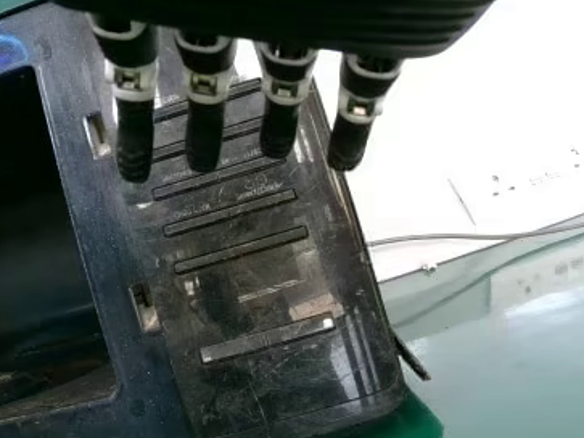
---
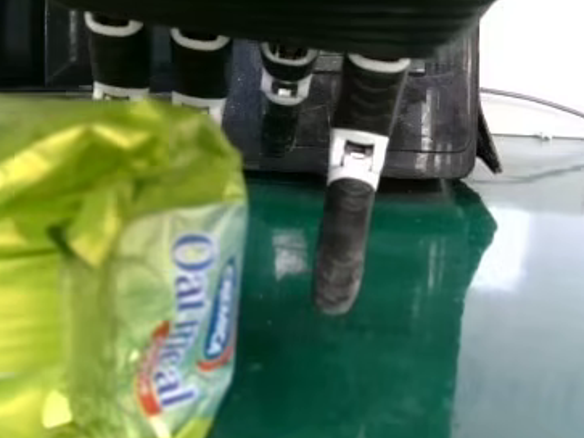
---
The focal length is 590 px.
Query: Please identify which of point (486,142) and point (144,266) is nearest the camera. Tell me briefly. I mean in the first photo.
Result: Point (144,266) sits closer.
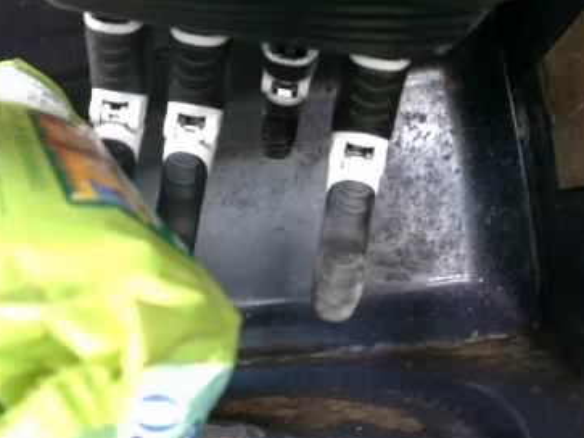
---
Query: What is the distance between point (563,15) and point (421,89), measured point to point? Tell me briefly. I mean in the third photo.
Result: Close to 13.9 cm.
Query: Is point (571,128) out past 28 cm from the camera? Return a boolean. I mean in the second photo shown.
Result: true
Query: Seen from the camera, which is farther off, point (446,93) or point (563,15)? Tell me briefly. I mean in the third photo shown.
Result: It would be point (446,93).
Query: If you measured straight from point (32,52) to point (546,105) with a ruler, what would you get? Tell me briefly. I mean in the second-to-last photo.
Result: ~56.6 cm
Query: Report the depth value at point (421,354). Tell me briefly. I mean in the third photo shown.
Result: Depth: 29.3 cm.
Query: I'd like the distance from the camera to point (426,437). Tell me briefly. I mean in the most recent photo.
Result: The depth is 20.2 cm.
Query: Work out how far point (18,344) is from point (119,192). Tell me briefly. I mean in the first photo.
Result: Around 35.3 cm.
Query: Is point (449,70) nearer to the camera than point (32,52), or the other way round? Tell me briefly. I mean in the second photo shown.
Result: The nearer one is point (449,70).
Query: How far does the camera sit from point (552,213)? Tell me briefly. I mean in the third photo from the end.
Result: Depth: 65.9 cm.
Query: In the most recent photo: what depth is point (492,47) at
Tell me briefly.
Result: The depth is 30.5 cm.
